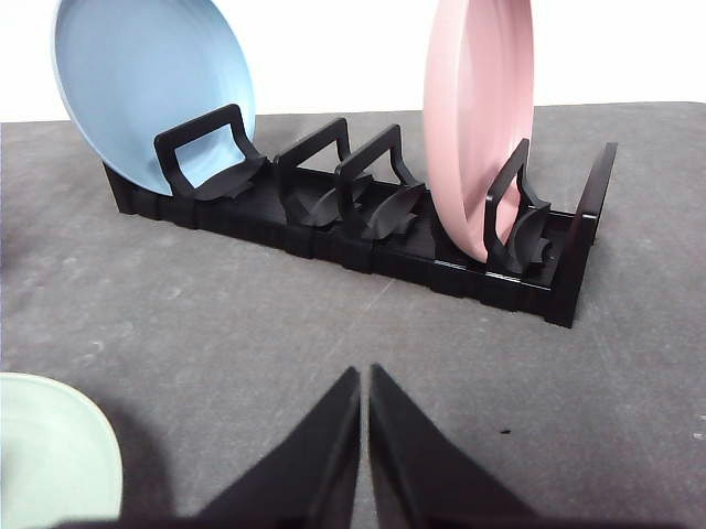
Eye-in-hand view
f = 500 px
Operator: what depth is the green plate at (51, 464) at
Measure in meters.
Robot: It's roughly 0.237 meters from the lens.
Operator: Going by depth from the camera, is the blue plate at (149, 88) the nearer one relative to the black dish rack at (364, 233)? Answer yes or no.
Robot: No.
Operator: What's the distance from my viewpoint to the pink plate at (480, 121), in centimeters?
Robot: Its depth is about 37.4 centimeters.
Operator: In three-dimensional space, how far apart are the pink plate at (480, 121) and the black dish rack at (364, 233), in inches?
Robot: Estimated: 4.7 inches.
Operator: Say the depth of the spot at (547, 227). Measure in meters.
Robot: Estimated at 0.398 meters.
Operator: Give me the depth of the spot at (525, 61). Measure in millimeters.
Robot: Around 393 millimeters.
